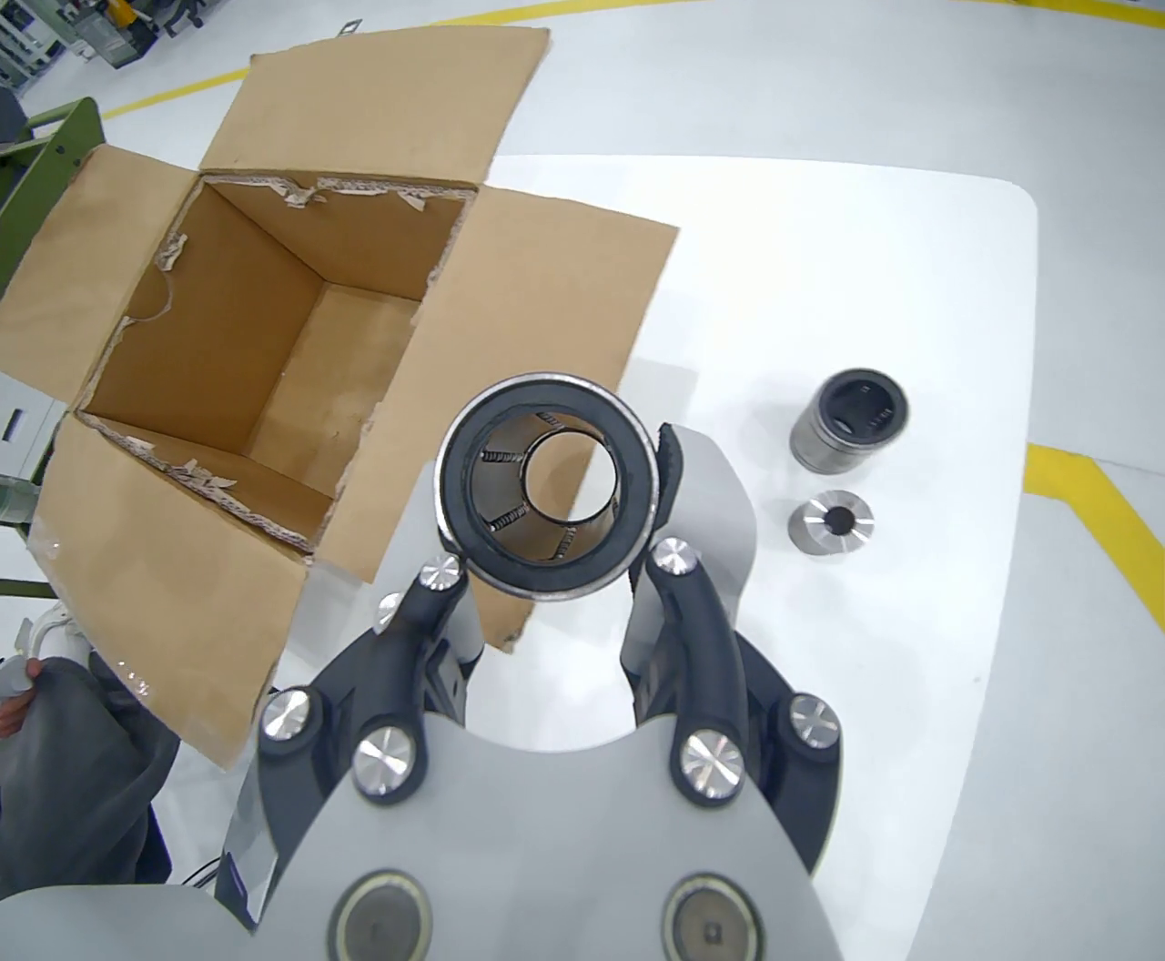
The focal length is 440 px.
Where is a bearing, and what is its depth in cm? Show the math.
Pixel: (483, 511)
Endpoints: (546, 373), (546, 601)
Size in pixels = 601 − 373 = 228 px
Real size ≈ 5.1 cm
Depth = focal length × real size / size in pixels = 440 × 5.1 / 228 = 9.8 cm
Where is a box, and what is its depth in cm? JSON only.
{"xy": [271, 300], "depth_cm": 44.0}
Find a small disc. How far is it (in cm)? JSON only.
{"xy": [830, 520], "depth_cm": 25.8}
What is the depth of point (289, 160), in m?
0.304
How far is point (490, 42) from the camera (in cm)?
26.4
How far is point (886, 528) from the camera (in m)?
0.287
